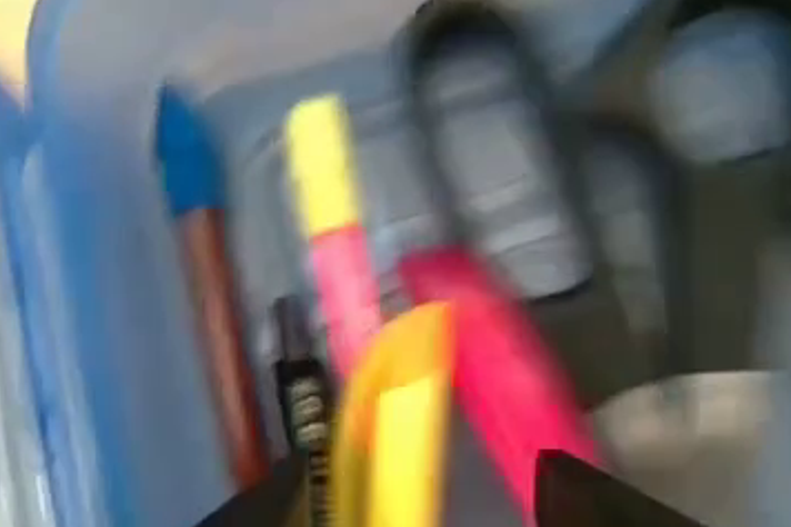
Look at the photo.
> Which way should you move, and how far in each direction, so you point directly at the yellow pen near (387, 501) in cm?
0.5 cm left, 0.1 cm down
